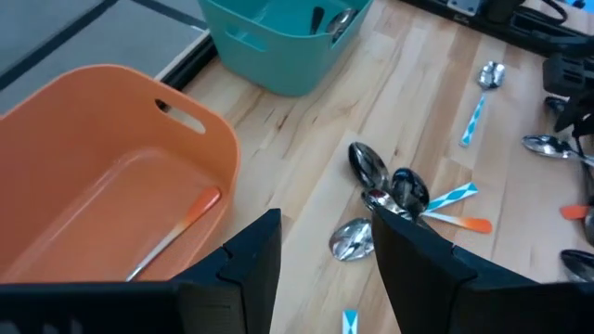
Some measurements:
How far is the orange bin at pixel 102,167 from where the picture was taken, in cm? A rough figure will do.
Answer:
Around 33 centimeters
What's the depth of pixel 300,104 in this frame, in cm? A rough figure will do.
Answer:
Around 42 centimeters
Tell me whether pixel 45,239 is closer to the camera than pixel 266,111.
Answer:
Yes
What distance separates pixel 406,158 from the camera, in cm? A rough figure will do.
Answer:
Around 40 centimeters
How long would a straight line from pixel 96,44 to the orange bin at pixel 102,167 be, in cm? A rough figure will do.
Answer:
Around 152 centimeters
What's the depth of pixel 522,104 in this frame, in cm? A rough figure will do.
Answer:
Around 46 centimeters
